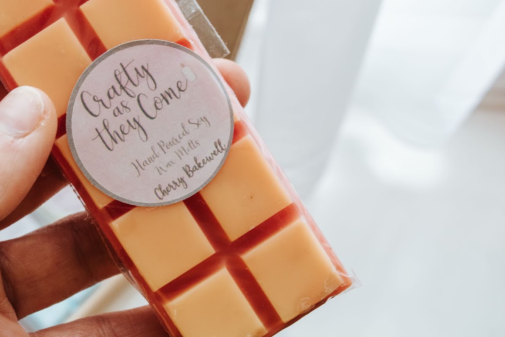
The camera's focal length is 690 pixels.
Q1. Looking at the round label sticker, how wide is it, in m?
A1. 0.041 m

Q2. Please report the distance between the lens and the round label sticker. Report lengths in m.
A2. 0.171 m

